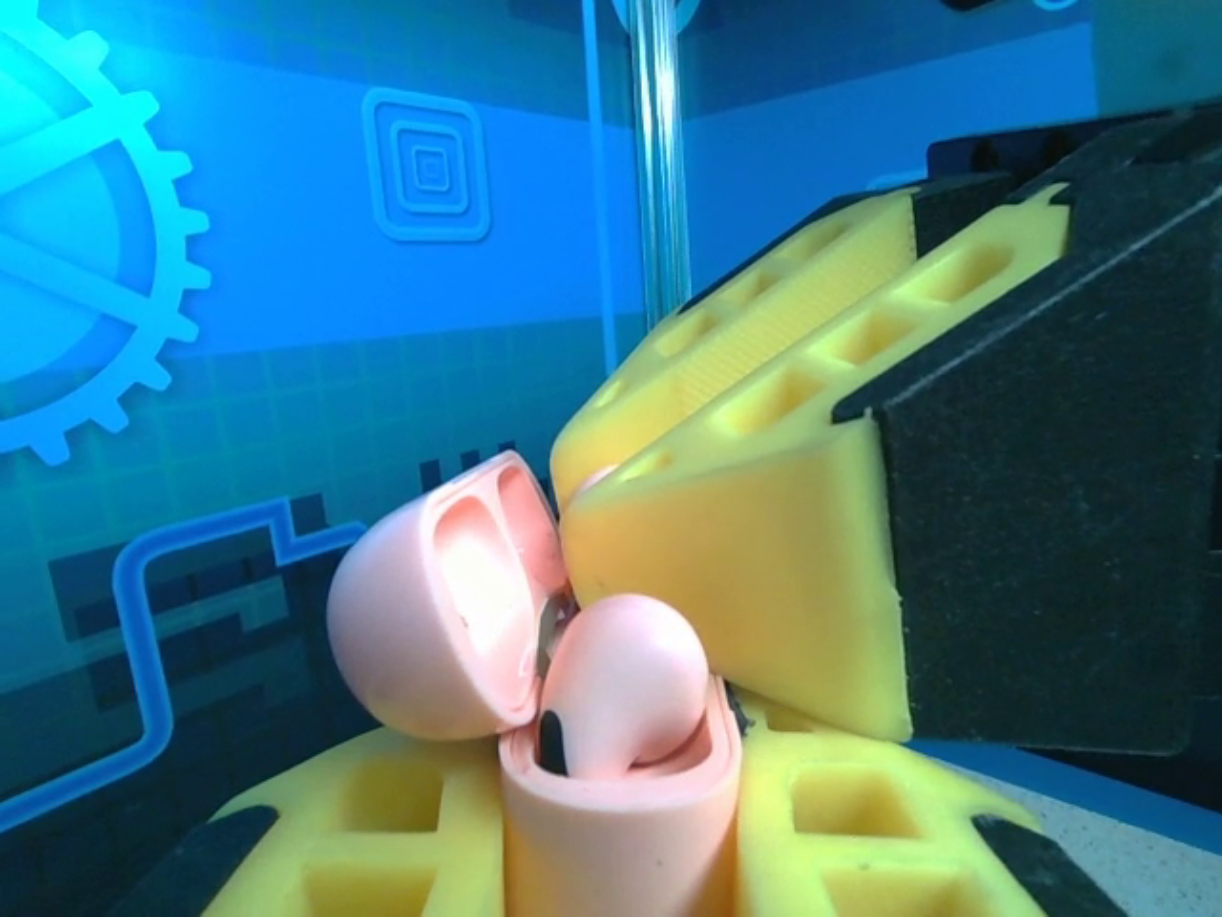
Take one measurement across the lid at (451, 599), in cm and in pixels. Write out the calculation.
Real size: about 2.2 cm
Edges: (405, 507), (514, 726)
Apparent size = sqrt((514 - 405)^2 + (726 - 507)^2) = 245 px
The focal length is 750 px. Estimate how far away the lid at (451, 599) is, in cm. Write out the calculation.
Depth = focal length * real size / apparent size = 750 * 2.2 / 245 = 6.7 cm
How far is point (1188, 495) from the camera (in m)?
0.066
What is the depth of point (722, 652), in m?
0.079
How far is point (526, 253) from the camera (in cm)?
69.2
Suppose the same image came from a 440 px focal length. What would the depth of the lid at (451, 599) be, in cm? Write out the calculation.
Depth = focal length * real size / apparent size = 440 * 2.2 / 245 = 4.0 cm
